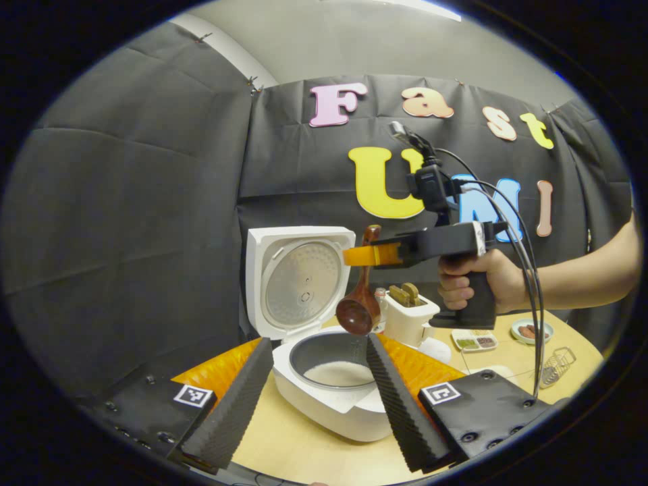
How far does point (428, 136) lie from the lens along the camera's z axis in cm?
75.1

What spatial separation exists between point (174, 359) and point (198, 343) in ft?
0.454

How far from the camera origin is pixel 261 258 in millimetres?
321

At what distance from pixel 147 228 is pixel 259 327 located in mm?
524

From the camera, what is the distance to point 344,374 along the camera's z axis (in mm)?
424

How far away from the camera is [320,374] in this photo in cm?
41.8

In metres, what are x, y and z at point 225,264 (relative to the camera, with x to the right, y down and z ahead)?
(-0.413, 0.103, 0.829)

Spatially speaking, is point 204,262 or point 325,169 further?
point 325,169

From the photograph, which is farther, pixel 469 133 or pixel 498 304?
pixel 469 133

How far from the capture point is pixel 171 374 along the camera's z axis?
49.7 cm

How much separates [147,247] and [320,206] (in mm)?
676

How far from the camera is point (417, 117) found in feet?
2.470

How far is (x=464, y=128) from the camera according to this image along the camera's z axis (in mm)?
700

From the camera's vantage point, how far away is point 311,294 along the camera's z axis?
0.455 metres

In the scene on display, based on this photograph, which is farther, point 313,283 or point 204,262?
point 204,262

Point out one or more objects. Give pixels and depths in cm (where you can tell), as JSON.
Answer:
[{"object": "wooden spoon", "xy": [359, 307]}, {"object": "open rice cooker", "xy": [329, 388], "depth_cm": 28.5}]

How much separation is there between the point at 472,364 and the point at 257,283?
67.3 cm

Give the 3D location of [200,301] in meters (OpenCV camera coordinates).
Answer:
(-0.472, 0.252, 0.697)
